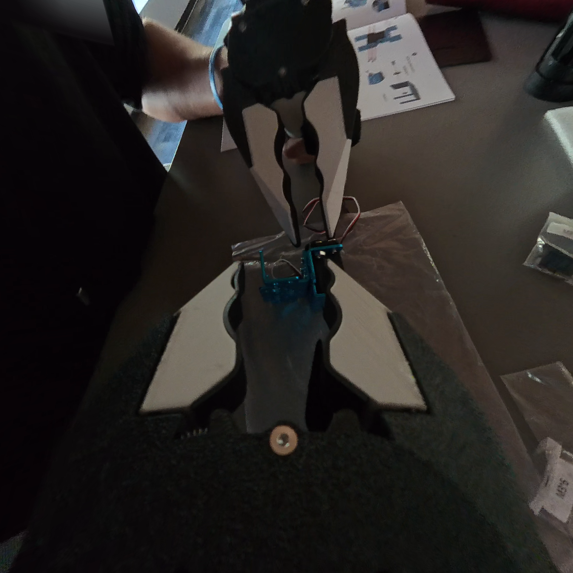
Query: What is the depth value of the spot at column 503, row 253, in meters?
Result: Approximately 0.198 meters.
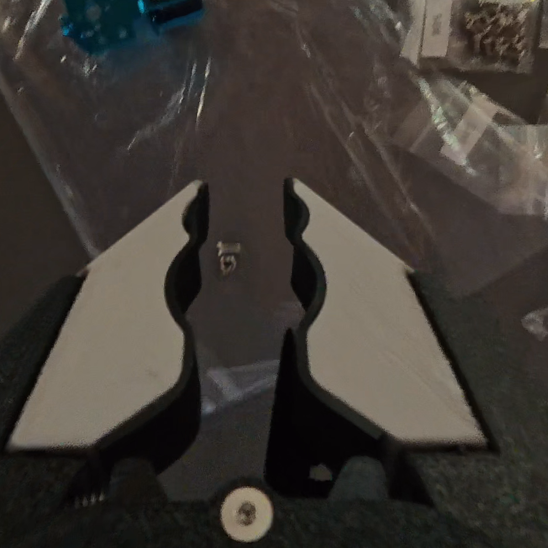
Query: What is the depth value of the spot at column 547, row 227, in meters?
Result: Approximately 0.167 meters.
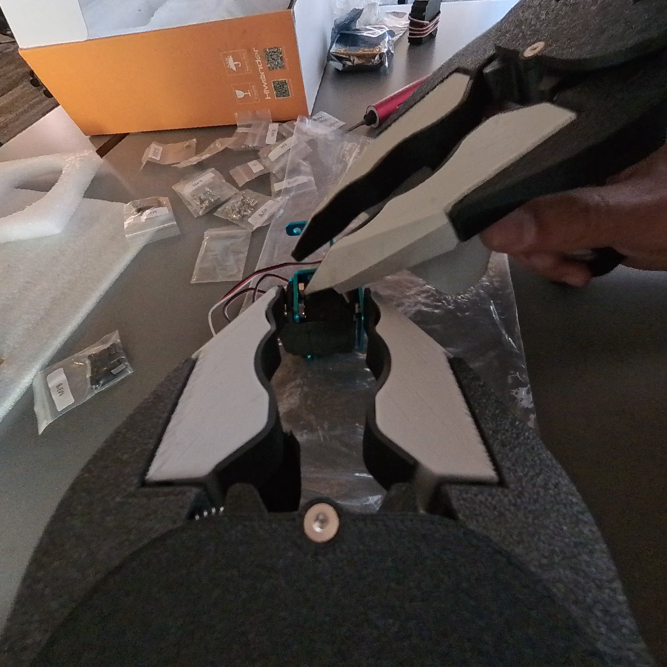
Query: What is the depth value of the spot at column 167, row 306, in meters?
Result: Approximately 0.221 meters.
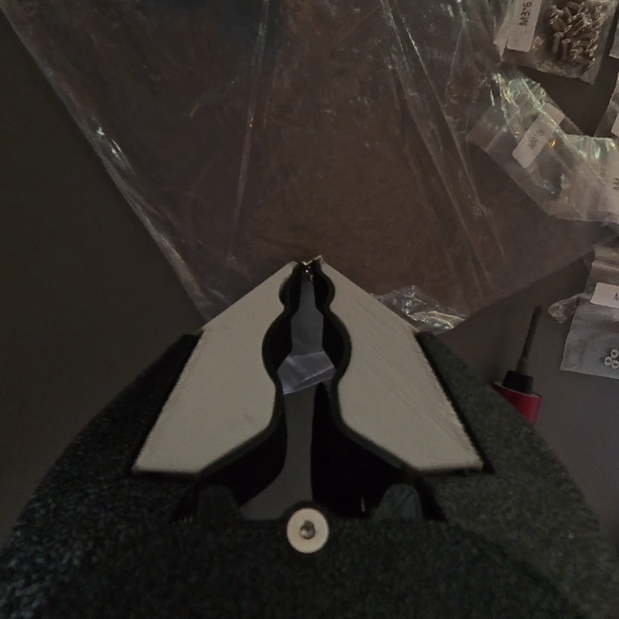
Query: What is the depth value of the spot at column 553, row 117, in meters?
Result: Approximately 0.157 meters.
